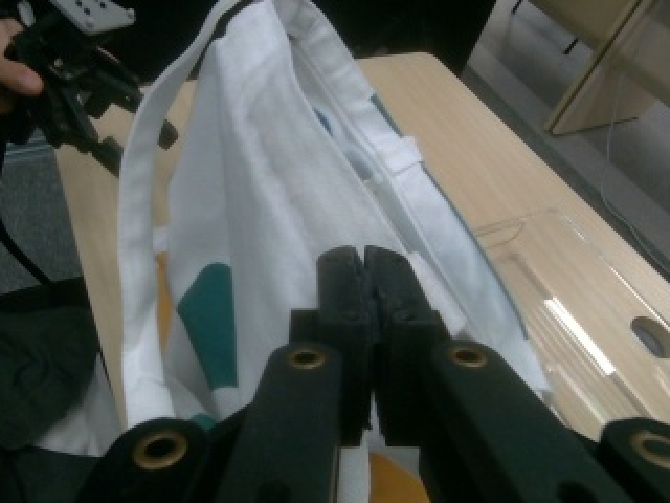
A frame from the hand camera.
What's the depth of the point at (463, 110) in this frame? 69.0cm.
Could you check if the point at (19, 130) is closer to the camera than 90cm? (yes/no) Yes.
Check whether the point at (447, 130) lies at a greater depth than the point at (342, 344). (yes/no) Yes.
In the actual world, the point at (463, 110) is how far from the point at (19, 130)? 57.0cm.
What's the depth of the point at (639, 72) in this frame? 148.8cm.
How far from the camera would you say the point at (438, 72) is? 74.3cm.
